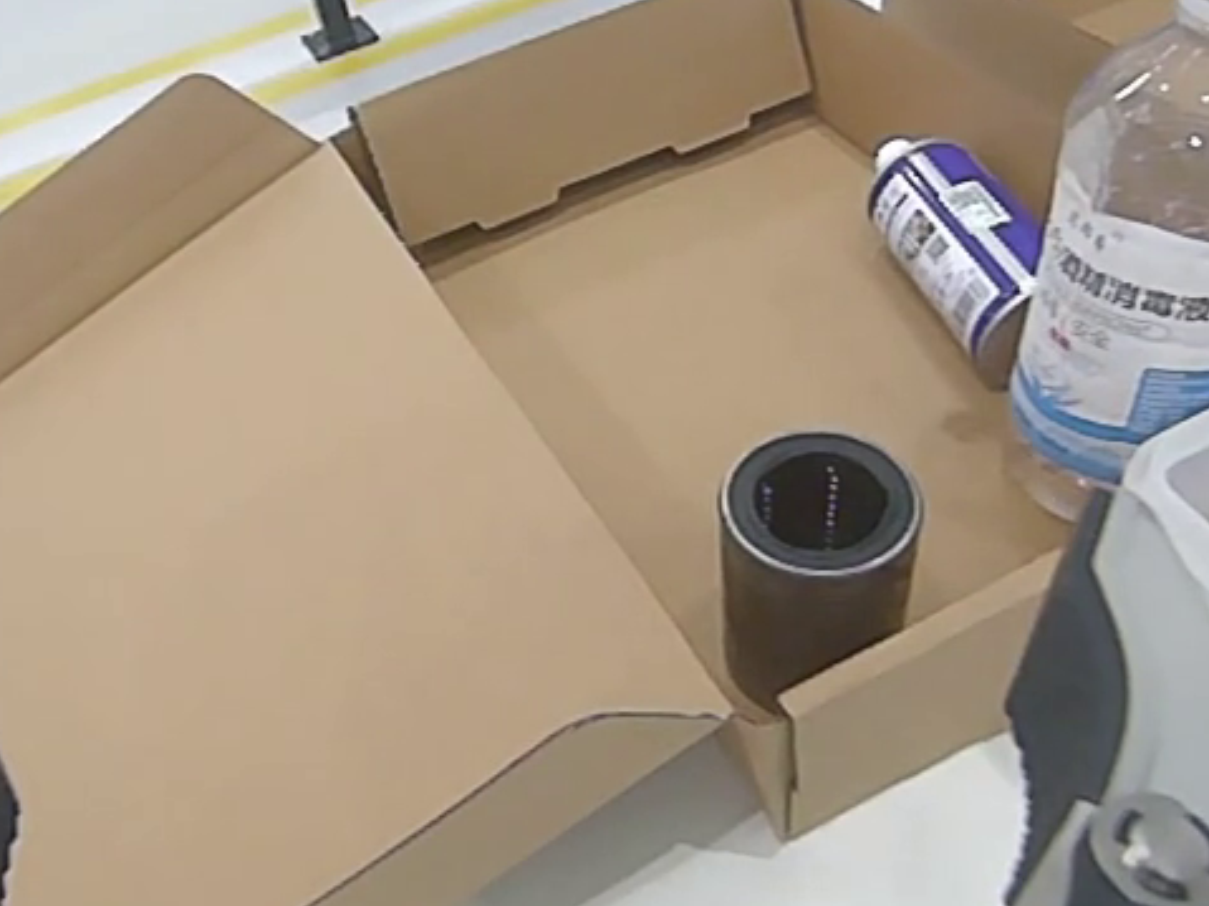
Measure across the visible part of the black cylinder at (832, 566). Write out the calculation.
Real span ≈ 4.7 cm
Edges: (722, 571), (911, 564)
Span in pixels = sqrt((911 - 722)^2 + (571 - 564)^2) = 189 px
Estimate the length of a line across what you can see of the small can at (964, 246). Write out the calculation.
Real span ≈ 4.3 cm
Edges: (915, 284), (1019, 205)
Span in pixels = sqrt((1019 - 915)^2 + (284 - 205)^2) = 131 px
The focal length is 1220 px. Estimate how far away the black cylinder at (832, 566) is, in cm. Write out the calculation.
Distance from the camera = focal length * real span / span in pixels = 1220 * 4.7 / 189 = 30.3 cm
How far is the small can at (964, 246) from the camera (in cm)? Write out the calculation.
Distance from the camera = focal length * real span / span in pixels = 1220 * 4.3 / 131 = 40.0 cm
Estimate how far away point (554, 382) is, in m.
0.461
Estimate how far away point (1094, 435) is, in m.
0.343
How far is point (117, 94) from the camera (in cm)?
245.6
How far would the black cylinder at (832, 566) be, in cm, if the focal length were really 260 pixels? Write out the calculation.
Distance from the camera = focal length * real span / span in pixels = 260 * 4.7 / 189 = 6.5 cm
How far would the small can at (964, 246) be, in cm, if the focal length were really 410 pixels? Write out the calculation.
Distance from the camera = focal length * real span / span in pixels = 410 * 4.3 / 131 = 13.5 cm
